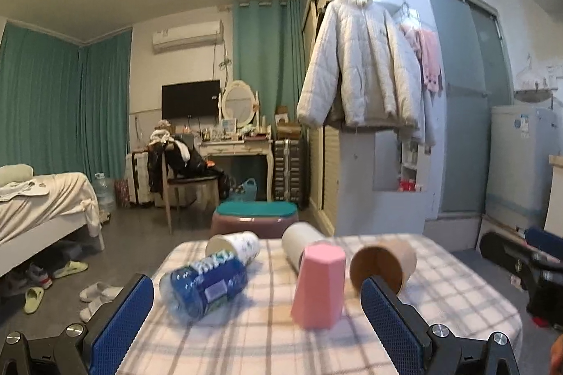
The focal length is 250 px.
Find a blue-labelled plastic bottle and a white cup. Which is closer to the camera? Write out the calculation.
Blue-labelled plastic bottle: pixel (203, 286), depth ~ 28.9 cm
White cup: pixel (244, 243), depth ~ 41.8 cm
Compare the depths: 28.9 < 41.8
Answer: blue-labelled plastic bottle
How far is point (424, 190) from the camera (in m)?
1.32
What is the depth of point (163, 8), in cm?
231.4
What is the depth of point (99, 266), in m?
1.39
